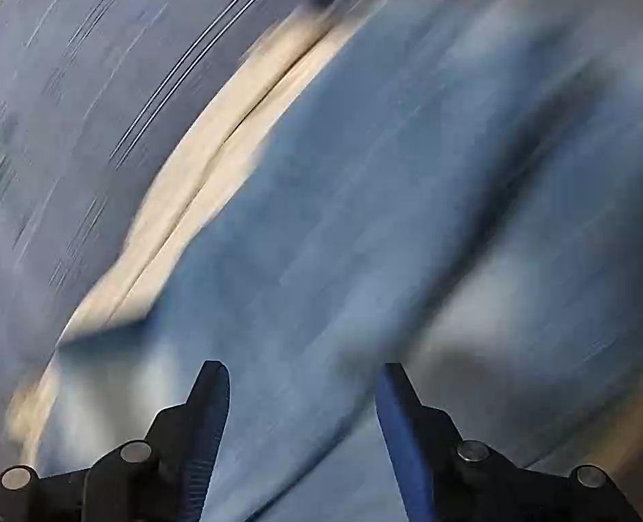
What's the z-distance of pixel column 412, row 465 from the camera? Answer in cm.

8.2 cm

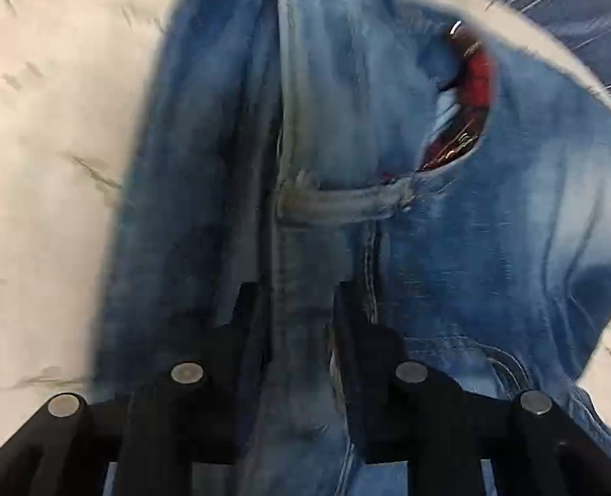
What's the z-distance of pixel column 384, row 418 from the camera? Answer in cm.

7.3 cm

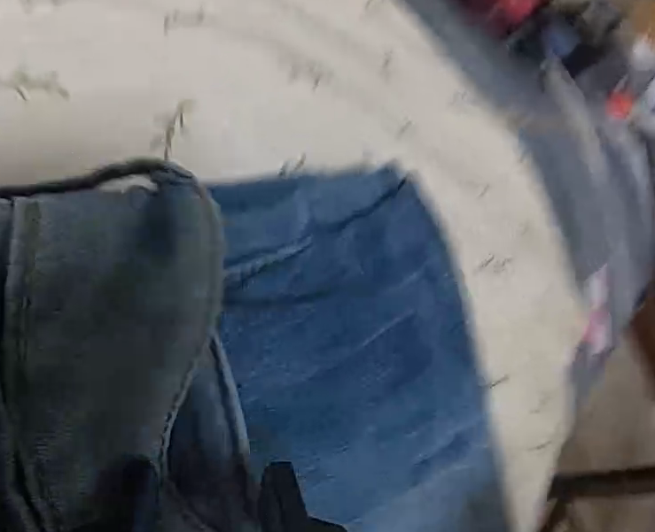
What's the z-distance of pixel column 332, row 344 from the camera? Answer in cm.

15.9 cm

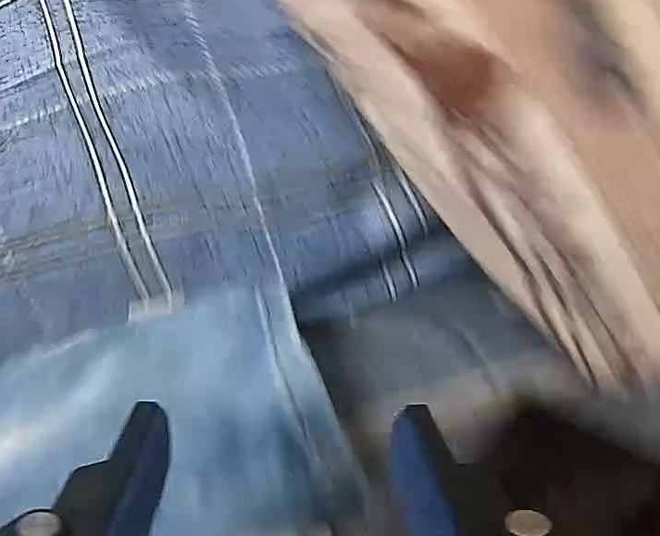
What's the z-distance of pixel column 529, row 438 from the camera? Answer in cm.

22.0 cm

